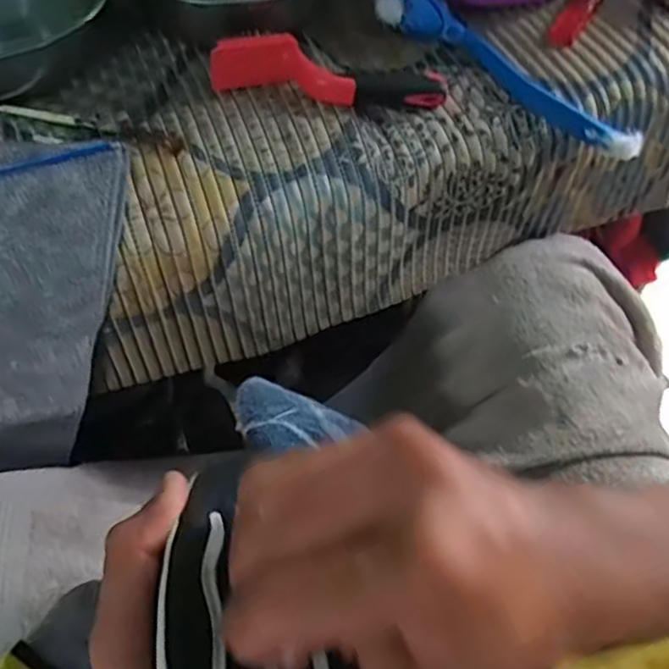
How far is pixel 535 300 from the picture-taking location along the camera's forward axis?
0.543 m

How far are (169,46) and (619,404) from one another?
0.458 metres

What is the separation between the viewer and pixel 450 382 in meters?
0.594

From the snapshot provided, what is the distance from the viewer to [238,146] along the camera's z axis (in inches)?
19.13

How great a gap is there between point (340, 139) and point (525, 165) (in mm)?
152

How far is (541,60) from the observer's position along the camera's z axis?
1.787ft

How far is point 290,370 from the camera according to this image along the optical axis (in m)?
0.844

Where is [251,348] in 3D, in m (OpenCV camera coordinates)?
(-0.070, 0.012, 0.556)

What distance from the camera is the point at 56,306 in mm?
445

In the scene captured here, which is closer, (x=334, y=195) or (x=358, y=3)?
(x=334, y=195)

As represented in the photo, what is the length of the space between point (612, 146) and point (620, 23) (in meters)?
0.155

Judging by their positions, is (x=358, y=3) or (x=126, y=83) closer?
(x=126, y=83)

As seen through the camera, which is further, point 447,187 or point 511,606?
point 447,187

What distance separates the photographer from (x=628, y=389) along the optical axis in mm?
501

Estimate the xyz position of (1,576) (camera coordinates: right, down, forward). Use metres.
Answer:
(-0.219, 0.159, 0.432)

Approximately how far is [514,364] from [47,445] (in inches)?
15.86

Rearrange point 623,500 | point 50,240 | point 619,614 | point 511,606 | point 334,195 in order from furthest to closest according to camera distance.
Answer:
1. point 334,195
2. point 50,240
3. point 623,500
4. point 619,614
5. point 511,606

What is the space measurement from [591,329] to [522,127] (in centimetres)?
16.8

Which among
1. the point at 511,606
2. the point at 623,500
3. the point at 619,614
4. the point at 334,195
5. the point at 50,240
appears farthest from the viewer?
the point at 334,195

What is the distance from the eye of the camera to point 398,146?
501 mm

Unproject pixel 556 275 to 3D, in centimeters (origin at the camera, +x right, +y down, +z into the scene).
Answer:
(18.7, -5.0, 55.4)

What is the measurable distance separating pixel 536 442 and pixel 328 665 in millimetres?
308

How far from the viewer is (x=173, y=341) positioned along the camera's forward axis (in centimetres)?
53.3
